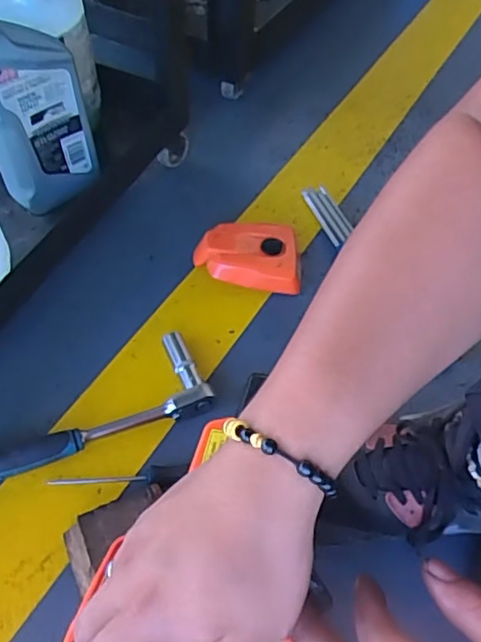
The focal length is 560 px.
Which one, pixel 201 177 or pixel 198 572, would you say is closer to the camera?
pixel 198 572

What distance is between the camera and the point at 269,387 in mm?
279

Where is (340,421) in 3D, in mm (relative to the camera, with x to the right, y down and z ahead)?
(45, 46, 257)

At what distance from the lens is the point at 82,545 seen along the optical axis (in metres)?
0.473

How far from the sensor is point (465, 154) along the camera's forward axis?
295mm

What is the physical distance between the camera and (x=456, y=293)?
0.932 ft

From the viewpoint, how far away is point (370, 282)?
28.6 centimetres

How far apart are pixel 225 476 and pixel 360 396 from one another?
0.073m

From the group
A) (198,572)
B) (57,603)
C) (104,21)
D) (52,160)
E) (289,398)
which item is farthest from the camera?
(104,21)

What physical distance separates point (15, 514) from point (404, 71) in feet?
3.088

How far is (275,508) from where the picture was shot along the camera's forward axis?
0.801 feet

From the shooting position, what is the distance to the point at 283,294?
69.0 centimetres

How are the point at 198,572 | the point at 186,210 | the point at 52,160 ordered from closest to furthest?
1. the point at 198,572
2. the point at 52,160
3. the point at 186,210

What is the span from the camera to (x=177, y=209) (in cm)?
78.4

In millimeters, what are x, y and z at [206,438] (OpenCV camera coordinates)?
(-30, 103, 488)

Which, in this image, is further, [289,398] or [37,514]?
[37,514]

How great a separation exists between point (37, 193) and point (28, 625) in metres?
0.440

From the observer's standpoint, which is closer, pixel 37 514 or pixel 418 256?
pixel 418 256

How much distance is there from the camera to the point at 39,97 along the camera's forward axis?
58.1 centimetres

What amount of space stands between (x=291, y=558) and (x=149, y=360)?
0.414m

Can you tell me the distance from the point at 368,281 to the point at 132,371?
386 mm

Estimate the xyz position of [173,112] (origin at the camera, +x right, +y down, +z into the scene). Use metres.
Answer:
(-0.092, -0.284, 0.783)

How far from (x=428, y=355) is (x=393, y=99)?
78.8cm
